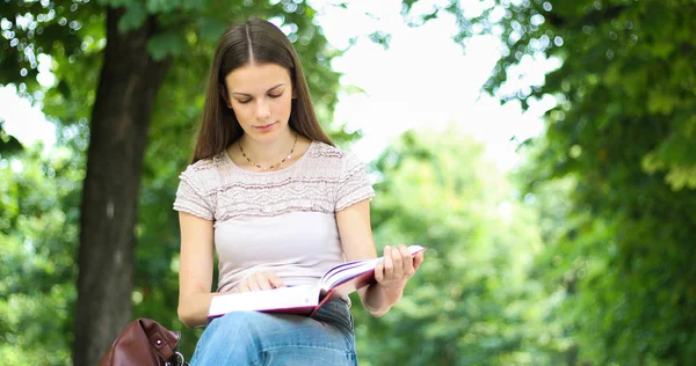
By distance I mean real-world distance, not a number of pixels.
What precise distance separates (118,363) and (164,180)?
8.36 metres

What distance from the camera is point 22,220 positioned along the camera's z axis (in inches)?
427

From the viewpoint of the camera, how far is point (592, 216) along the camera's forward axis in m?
10.4

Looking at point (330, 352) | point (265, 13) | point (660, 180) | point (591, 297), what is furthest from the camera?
point (591, 297)

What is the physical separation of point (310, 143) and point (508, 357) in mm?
23555

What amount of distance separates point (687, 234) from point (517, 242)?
18.8 m

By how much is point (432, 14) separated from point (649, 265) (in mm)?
3824

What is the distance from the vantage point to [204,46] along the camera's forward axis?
8641 millimetres

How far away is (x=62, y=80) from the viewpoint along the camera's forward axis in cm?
725

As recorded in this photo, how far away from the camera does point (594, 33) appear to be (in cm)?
768

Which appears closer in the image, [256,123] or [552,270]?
[256,123]

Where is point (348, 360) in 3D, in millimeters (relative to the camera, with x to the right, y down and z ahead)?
(2, 505, 2990)

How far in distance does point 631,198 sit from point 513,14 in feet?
8.64

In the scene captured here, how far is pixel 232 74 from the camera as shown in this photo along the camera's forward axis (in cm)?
322

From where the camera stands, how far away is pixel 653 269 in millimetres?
9875

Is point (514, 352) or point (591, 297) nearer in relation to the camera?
point (591, 297)

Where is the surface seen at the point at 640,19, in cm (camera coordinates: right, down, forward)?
(202, -113, 727)

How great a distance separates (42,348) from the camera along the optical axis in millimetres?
14906

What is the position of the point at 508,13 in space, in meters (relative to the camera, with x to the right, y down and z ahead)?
(1.16, -1.22, 7.59)

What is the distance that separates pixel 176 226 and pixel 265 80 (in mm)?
7898

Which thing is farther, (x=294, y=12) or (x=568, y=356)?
(x=568, y=356)

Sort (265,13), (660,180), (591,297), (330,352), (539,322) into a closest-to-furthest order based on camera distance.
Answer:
1. (330,352)
2. (265,13)
3. (660,180)
4. (591,297)
5. (539,322)

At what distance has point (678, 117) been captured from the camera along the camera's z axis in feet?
23.9
